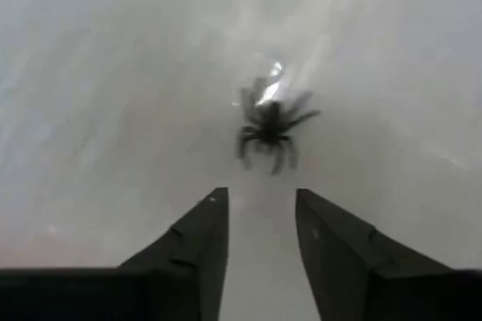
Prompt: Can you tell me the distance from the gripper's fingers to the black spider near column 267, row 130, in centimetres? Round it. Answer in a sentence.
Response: The separation between the fingertips and the black spider near column 267, row 130 measures 3 centimetres.

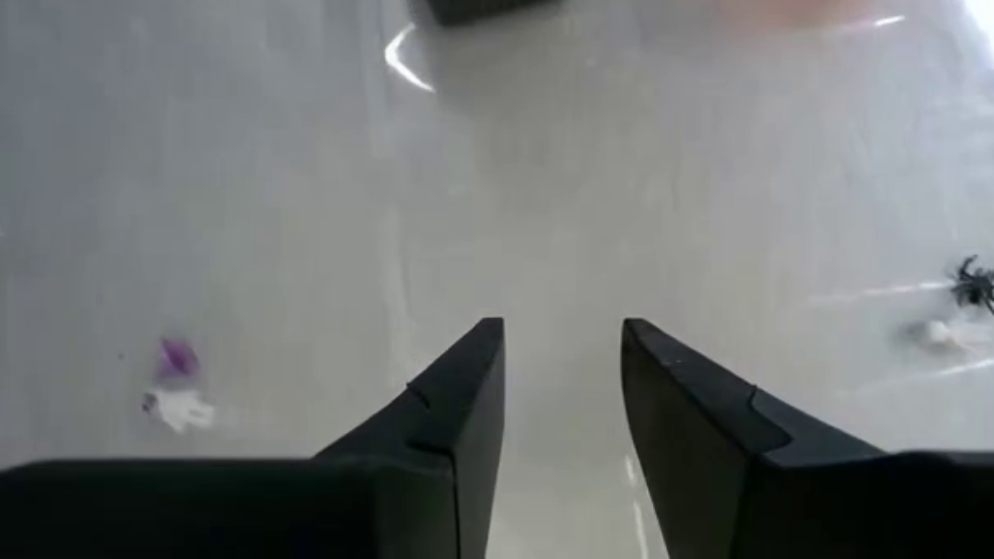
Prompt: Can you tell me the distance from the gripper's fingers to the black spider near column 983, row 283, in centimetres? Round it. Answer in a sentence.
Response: The separation between the fingertips and the black spider near column 983, row 283 measures 30 centimetres.

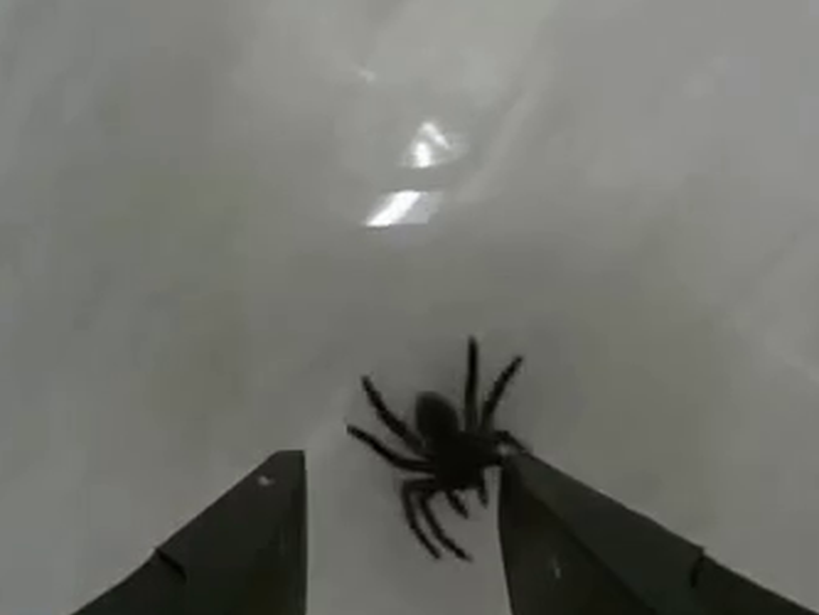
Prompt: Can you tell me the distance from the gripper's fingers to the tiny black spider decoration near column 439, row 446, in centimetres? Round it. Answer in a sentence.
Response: The separation between the fingertips and the tiny black spider decoration near column 439, row 446 measures 2 centimetres.

